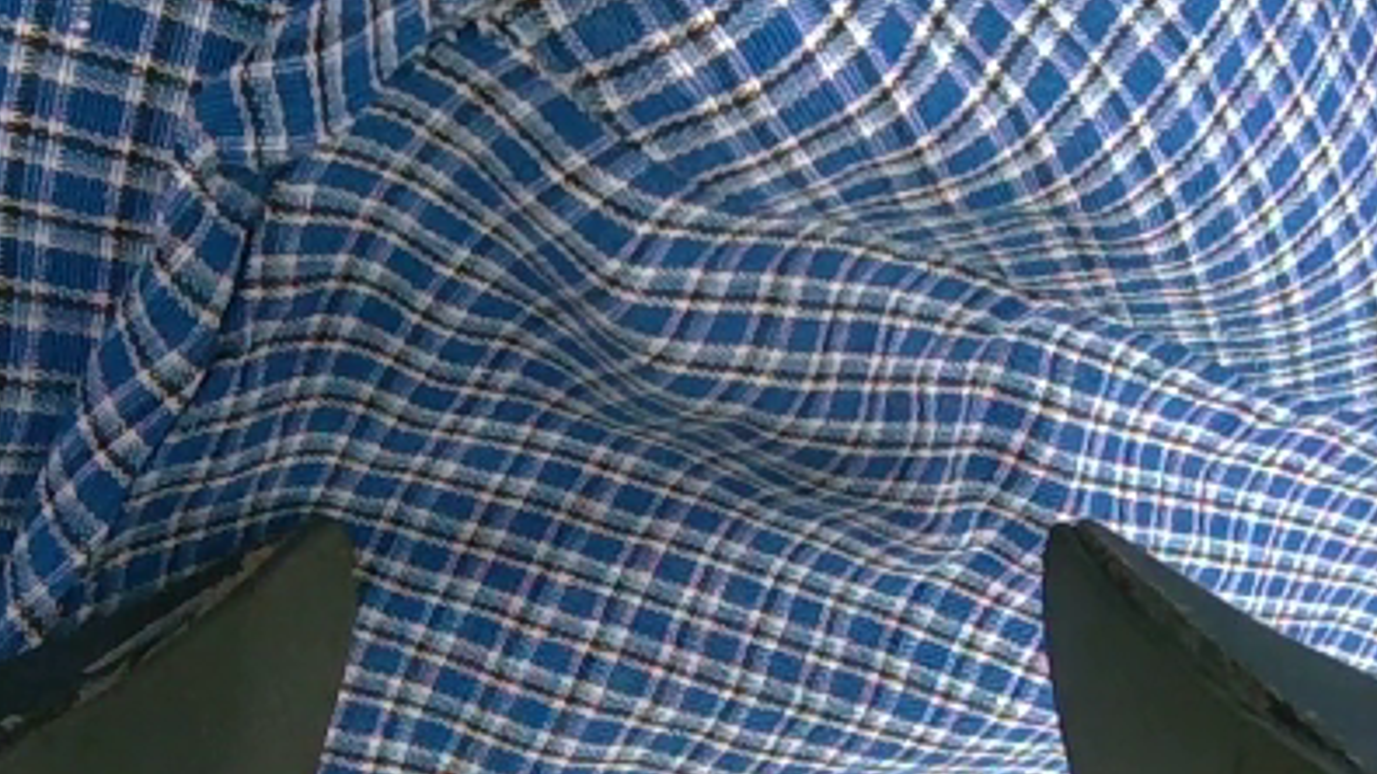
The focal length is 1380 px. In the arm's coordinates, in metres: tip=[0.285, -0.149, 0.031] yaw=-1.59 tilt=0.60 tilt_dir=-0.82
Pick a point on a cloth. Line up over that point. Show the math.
Cloth: at (712, 85)
Where the gripper would land: (653, 496)
Offset right in the image ≈ -0.007 m (measured in the arm's xy plane; from this camera angle, the point appears right of the landing spot)
Offset up in the image ≈ 0.057 m
Image right, in the arm's axes = (cos(yaw), sin(yaw)) = (cos(-1.59), sin(-1.59)) = (-0.019, -1.000)
Image up, in the arm's axes = (-sin(yaw), cos(yaw)) = (1.000, -0.019)
Move = offset right × image right + offset up × image up = -0.007 × (-0.019, -1.000) + 0.057 × (1.000, -0.019) = (0.057, 0.006) m
New position = tip + move = (0.285, -0.149) + (0.057, 0.006) = (0.342, -0.143) m
Distance to move = √(0.057² + 0.006²) = 0.057 m
Lined up before moving (within 0.02 m)? 0.057 ≥ 0.02, so no
